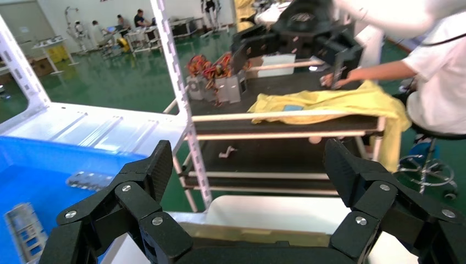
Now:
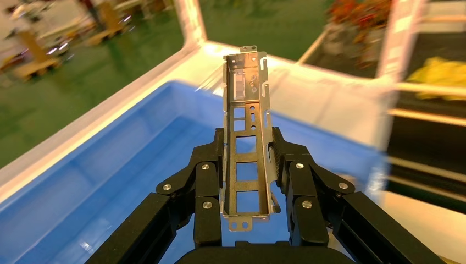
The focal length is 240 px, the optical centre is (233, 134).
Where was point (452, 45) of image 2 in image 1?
[277, 85]
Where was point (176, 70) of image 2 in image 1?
[20, 128]
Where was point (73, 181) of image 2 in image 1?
out of view
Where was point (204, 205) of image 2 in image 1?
on the gripper
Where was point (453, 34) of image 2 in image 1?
[279, 77]
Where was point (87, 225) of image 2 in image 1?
out of view
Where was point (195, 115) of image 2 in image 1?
[26, 161]
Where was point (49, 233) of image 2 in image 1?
out of view
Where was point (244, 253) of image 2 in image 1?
on the gripper
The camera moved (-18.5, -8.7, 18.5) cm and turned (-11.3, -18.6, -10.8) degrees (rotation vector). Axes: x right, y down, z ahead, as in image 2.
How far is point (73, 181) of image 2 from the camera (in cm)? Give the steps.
Match in image 1: out of view, so can't triangulate
Depth ≈ 31.8 cm
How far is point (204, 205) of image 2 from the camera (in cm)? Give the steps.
Match in image 1: it moves with the camera, so can't triangulate
Depth ≈ 9.4 cm
